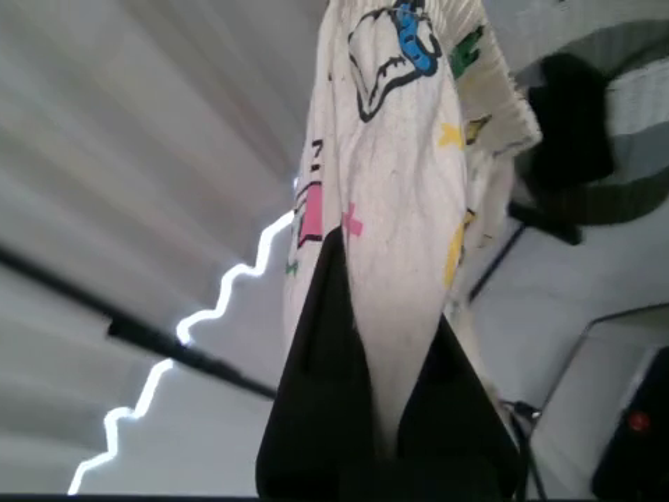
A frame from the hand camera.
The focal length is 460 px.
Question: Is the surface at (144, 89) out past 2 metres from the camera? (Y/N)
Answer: N.

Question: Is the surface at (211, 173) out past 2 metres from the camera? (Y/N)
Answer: N.

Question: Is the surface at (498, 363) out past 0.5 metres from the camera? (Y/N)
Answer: Y.

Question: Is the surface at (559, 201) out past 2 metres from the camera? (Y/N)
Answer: N.

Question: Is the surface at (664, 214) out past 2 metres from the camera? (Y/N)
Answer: N.

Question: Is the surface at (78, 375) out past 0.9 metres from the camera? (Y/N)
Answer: Y.

